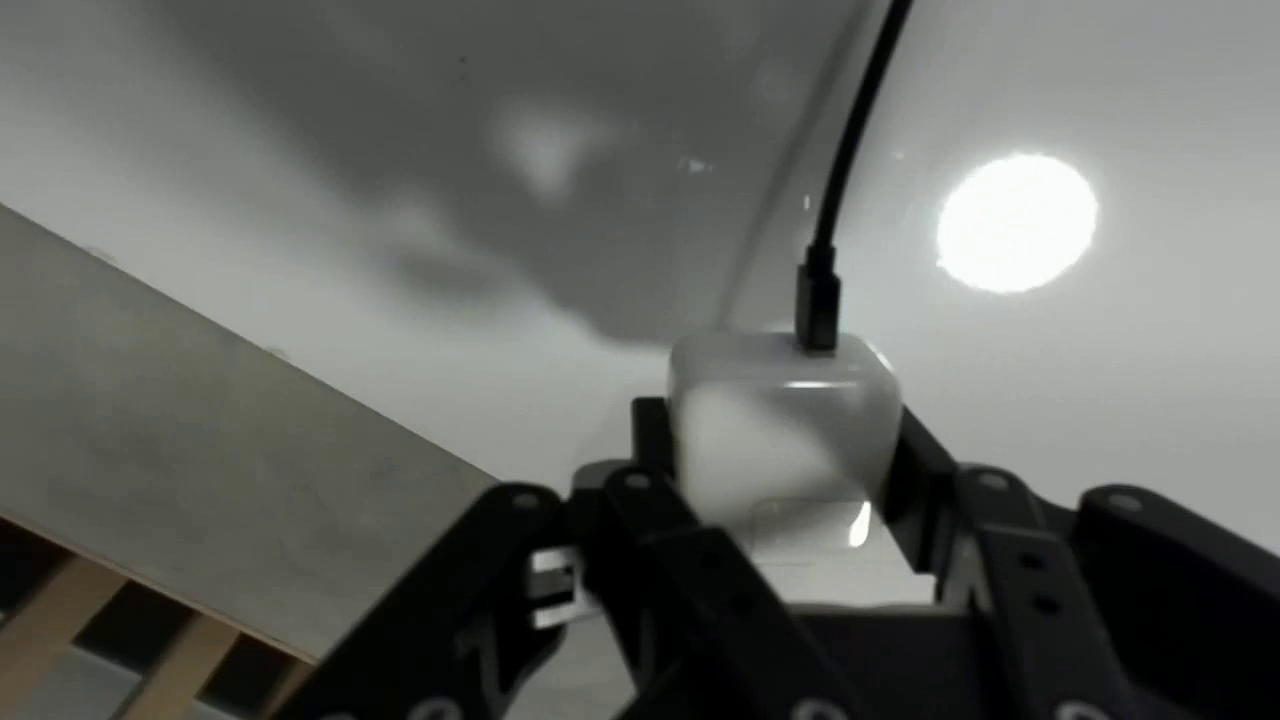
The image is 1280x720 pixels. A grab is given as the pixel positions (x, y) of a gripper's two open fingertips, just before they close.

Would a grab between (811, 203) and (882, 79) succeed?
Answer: Yes

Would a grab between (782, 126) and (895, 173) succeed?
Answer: Yes

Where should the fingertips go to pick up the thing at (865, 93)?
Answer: [[735, 111], [947, 174]]

